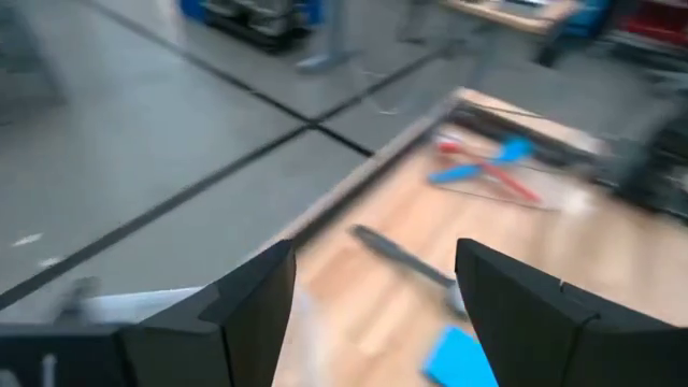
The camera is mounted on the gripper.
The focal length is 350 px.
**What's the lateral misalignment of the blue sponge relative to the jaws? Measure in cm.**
right: 10.5

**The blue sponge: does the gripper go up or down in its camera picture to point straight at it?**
down

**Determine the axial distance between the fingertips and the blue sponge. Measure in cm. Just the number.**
18.4

